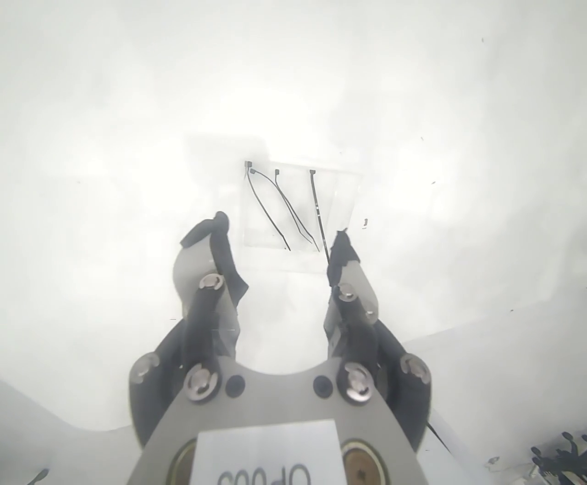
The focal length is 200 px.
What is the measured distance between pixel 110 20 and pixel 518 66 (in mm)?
326

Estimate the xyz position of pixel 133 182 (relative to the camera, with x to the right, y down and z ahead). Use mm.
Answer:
(-134, -53, 183)

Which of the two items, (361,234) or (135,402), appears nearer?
(135,402)

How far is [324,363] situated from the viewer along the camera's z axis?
6.6 centimetres

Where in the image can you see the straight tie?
(318,212)

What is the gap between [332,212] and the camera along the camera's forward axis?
0.698 feet

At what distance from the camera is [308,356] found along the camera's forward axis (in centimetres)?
29.5

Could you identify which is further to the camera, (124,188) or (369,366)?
(124,188)

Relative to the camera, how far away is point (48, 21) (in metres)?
0.140

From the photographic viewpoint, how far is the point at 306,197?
0.203 m

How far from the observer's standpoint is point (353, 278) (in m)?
0.103

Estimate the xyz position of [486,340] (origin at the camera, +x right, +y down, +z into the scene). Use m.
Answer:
(1.380, 0.670, 1.383)

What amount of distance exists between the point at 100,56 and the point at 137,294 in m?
0.211

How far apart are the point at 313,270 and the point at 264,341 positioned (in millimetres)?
122

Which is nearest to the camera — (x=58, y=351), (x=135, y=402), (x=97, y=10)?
(x=135, y=402)

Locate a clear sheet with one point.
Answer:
[341,194]

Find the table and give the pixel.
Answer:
(435,114)

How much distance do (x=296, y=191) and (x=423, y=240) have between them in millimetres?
162

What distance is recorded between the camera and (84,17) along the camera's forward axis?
0.140 meters

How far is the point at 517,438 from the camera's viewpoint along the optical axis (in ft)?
6.671
